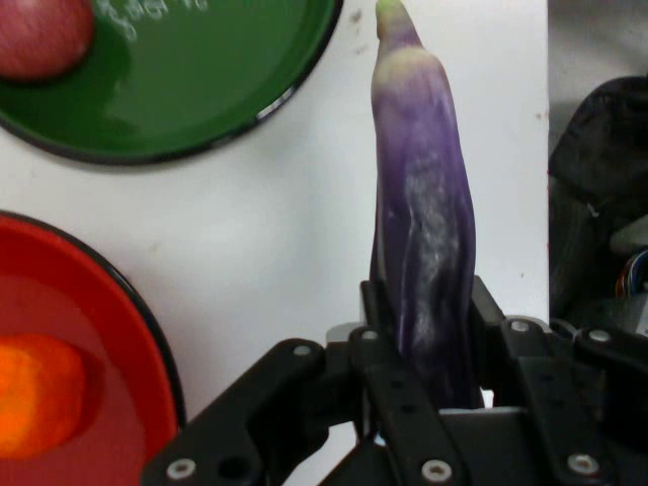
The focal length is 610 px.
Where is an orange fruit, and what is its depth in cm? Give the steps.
Pixel: (35, 390)
Edges: (43, 334), (43, 452)
Apparent size = 452 - 334 = 118 px
Real size: about 5.6 cm
Distance from the camera = focal length * real size / apparent size = 610 * 5.6 / 118 = 28.9 cm
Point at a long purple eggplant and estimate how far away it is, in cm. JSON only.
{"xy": [424, 223], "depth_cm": 16.9}
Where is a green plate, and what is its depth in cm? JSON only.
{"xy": [203, 101], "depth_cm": 33.6}
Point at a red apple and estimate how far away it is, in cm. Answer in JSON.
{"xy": [39, 35], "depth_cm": 30.6}
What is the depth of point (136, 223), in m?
0.33
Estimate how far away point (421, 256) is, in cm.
16.8
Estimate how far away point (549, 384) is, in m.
0.12
